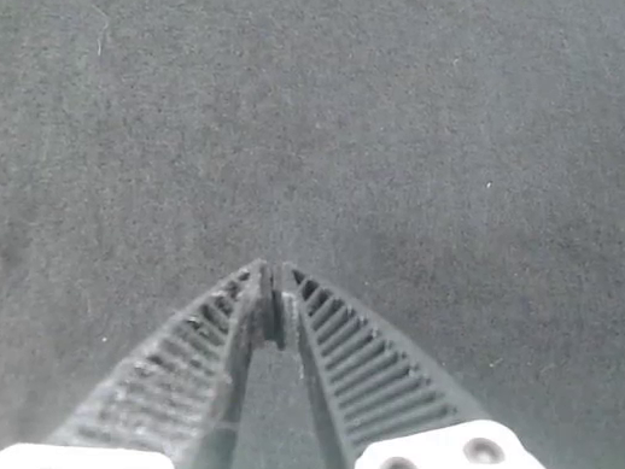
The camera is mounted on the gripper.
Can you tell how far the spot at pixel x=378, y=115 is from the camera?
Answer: 0.191 m
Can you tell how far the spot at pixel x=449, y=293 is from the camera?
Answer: 0.178 m
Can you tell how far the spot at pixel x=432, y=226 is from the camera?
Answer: 0.183 m
